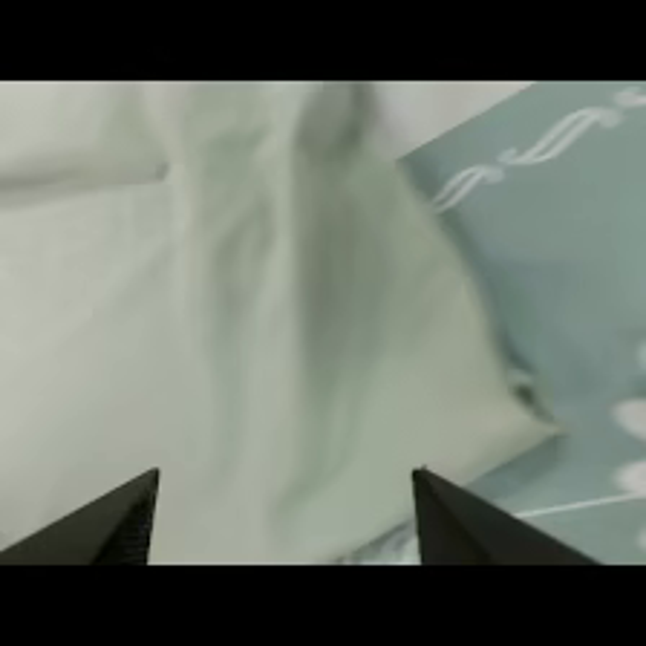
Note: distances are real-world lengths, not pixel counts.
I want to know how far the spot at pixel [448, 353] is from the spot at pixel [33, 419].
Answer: Roughly 0.281m in a straight line.
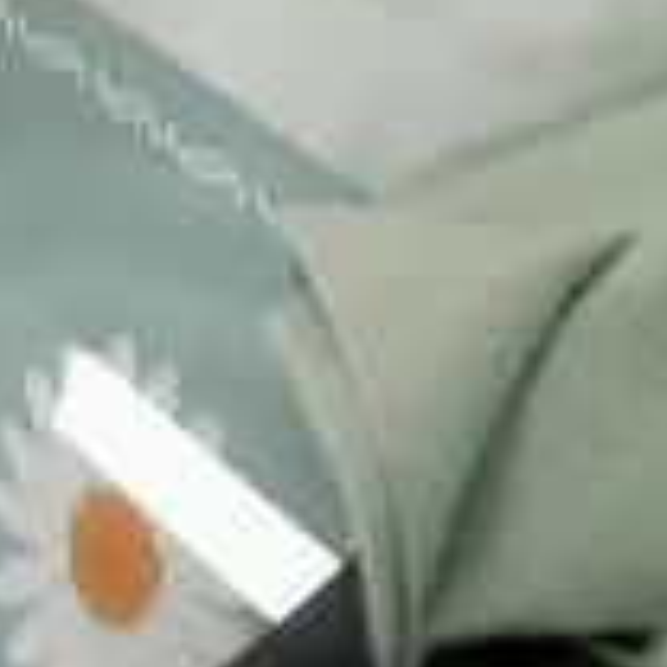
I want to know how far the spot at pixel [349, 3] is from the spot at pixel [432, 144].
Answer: Roughly 0.040m in a straight line.
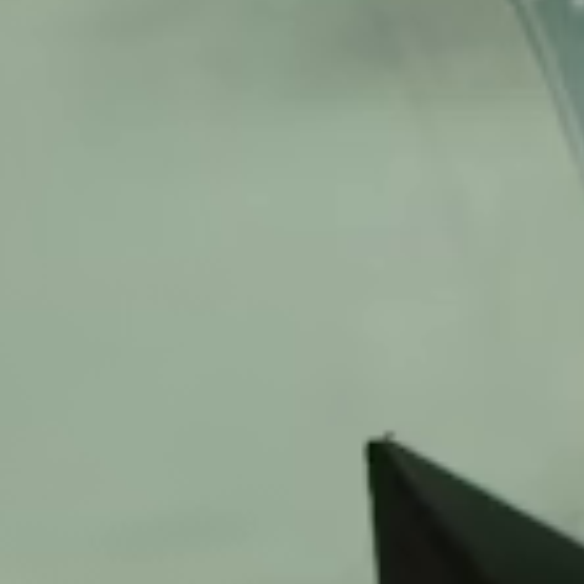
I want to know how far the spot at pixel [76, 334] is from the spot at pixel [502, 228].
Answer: Roughly 0.104m in a straight line.
